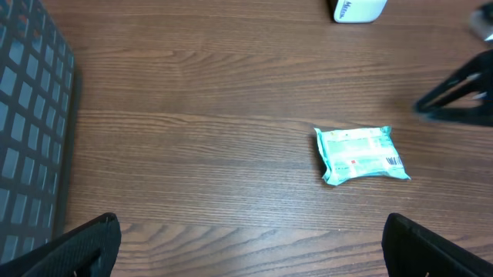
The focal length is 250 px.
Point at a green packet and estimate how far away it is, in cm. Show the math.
Position in the image: (358, 152)
Edge pixels: (322, 157), (396, 151)
Span in the image = √((396 - 322)² + (157 - 151)²) = 74 px
Actual span ≈ 10.3 cm
Distance = focal length × actual span / span in the image = 250 × 10.3 / 74 = 34.8 cm
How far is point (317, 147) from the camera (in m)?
0.37
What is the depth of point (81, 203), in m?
0.33
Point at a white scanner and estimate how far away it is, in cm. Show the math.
Position in the image: (353, 11)
Edge pixels: (333, 11), (382, 11)
Span in the image = 382 - 333 = 49 px
Actual span ≈ 9.0 cm
Distance = focal length × actual span / span in the image = 250 × 9.0 / 49 = 45.9 cm
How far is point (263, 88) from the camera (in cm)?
40.8
